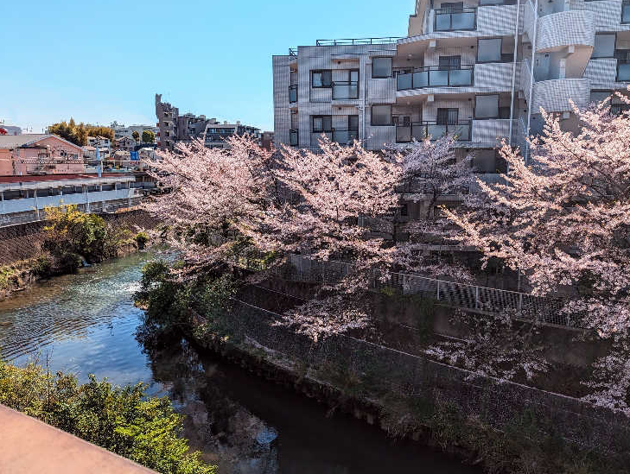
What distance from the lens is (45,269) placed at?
79.4ft

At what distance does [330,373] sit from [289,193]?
921 cm

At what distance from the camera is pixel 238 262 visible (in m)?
17.1

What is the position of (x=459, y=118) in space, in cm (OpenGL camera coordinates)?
(668, 548, -1978)

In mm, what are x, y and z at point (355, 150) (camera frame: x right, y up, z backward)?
(1939, 4117, -20447)

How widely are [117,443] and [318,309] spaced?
7.57 m

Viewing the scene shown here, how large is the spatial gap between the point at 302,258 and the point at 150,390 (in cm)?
665

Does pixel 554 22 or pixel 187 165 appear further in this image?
pixel 187 165

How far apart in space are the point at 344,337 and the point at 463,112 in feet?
41.2

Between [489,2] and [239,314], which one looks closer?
[239,314]

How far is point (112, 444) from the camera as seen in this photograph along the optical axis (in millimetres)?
7400

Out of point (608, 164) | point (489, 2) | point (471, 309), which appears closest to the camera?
point (608, 164)

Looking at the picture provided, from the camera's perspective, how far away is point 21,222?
25.4m

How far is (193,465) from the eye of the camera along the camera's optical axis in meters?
7.43

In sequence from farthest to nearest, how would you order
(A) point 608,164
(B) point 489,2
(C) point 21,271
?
(C) point 21,271, (B) point 489,2, (A) point 608,164

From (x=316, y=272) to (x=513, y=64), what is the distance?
12192mm

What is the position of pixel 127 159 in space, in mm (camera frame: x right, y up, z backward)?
(-29608, 12290, -68509)

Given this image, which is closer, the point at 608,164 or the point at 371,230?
the point at 608,164

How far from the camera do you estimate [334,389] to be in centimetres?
1246

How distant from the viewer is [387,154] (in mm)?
19062

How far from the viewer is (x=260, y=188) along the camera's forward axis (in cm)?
1949

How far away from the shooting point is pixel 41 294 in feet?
71.3

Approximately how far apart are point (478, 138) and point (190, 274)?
45.1ft
